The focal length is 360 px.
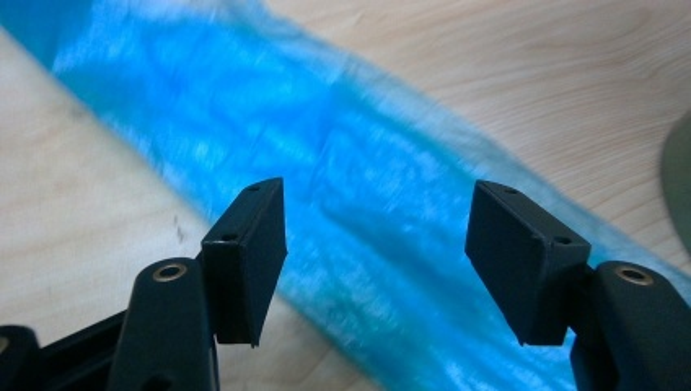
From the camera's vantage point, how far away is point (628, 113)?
0.190m

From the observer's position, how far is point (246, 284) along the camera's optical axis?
0.070 m

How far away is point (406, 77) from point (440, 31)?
0.149ft

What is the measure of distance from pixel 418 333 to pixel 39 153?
7.39 inches

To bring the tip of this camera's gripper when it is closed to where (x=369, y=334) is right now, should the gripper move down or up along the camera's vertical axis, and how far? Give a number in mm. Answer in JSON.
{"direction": "down", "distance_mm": 51}

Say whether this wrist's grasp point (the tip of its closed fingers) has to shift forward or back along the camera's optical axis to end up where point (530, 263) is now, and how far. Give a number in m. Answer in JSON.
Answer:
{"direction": "back", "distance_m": 0.038}

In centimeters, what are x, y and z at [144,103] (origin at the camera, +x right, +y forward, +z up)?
(-10.2, 17.9, 4.7)

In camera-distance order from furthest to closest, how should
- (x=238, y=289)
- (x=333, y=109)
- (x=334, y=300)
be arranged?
(x=333, y=109) → (x=334, y=300) → (x=238, y=289)

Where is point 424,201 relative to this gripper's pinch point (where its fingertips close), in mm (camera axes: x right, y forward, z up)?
(26, 49, 0)

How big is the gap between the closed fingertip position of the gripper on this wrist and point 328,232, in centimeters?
4.6

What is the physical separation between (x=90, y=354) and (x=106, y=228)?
106 millimetres

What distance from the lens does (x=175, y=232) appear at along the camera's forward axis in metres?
0.150

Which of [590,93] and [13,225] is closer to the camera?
[13,225]

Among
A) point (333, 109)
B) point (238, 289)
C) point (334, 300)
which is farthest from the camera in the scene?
point (333, 109)

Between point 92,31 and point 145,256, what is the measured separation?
0.461ft

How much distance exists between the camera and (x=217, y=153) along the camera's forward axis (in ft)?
0.548

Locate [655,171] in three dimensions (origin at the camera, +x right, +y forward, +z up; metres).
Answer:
(0.154, 0.174, 0.012)

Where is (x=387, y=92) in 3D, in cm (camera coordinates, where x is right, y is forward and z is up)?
(2.2, 18.8, 5.5)

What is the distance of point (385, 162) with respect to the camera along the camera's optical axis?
0.169 metres

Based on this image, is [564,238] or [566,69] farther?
[566,69]

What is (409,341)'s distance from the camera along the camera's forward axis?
0.133 m

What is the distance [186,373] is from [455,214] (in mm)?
134

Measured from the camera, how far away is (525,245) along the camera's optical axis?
0.248 feet

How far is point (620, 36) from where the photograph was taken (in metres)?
0.218

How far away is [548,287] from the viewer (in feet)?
0.232

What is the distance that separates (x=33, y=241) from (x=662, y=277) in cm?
20.4
